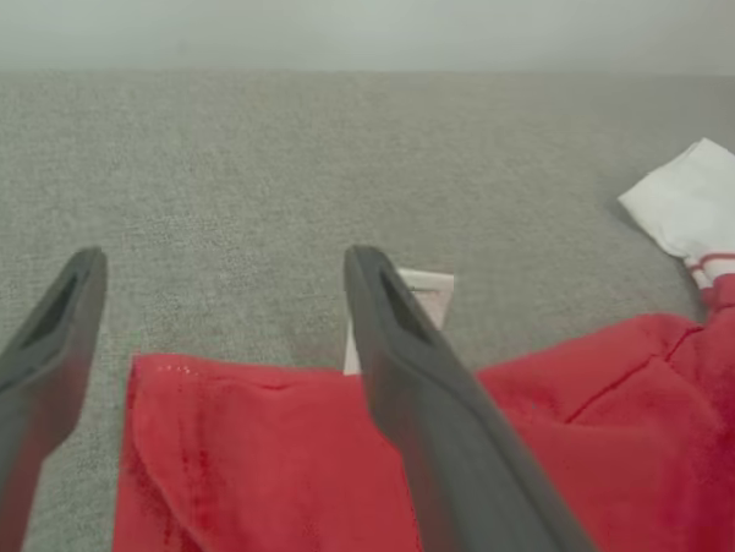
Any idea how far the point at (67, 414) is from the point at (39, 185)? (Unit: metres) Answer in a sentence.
The direct distance between the point at (67, 414) and the point at (39, 185) works out to 0.155 metres.
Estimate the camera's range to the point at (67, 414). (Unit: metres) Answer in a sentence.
The point at (67, 414) has a depth from the camera of 0.079 metres.
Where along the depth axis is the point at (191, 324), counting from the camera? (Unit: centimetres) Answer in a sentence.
The point at (191, 324) is at a depth of 18.4 centimetres.
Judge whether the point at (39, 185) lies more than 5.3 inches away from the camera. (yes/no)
Yes.
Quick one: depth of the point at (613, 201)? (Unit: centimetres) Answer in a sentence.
The camera sees the point at (613, 201) at a depth of 32.6 centimetres.
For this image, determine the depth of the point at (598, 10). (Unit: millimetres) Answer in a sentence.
The point at (598, 10) is at a depth of 618 millimetres.
